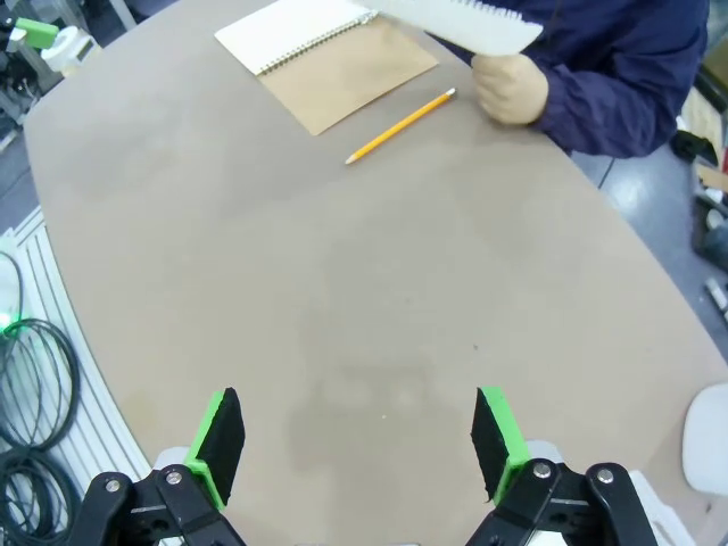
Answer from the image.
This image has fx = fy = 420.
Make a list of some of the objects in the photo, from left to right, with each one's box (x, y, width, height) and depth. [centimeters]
coiled black cable: [0, 318, 81, 228], 53.6 cm
white plastic object: [0, 237, 19, 94], 54.5 cm
white plastic object: [41, 26, 60, 51], 123.7 cm
spiral notebook: [215, 0, 222, 134], 50.6 cm
yellow pencil: [346, 88, 110, 77], 46.8 cm
white plastic object: [705, 188, 18, 16], 134.5 cm
white plastic object: [706, 209, 19, 21], 132.3 cm

